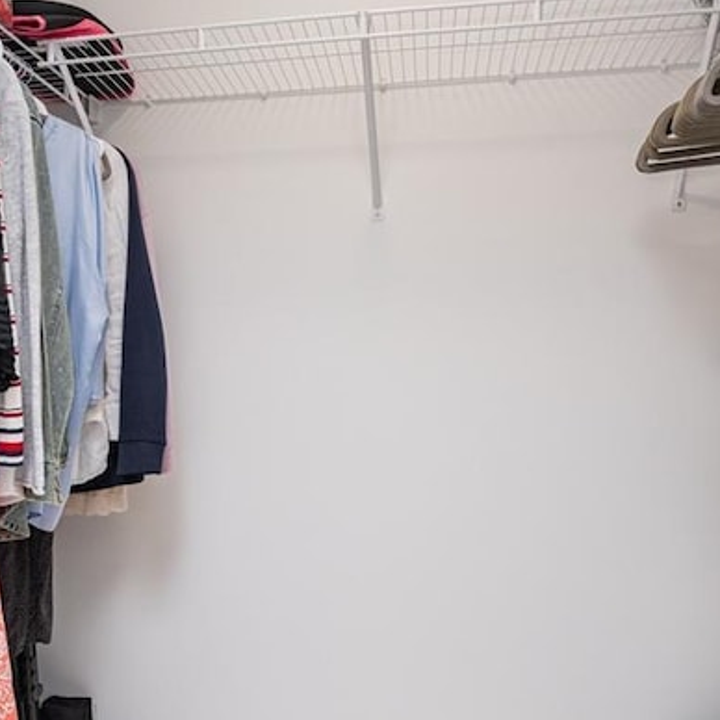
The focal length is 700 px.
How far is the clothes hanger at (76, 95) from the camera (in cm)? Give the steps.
Endpoints: (50, 42), (105, 158)
Physical size ≈ 26.9 cm
Apparent size = √((105 - 50)² + (158 - 42)²) = 128 px
Depth = focal length × physical size / apparent size = 700 × 26.9 / 128 = 147.1 cm
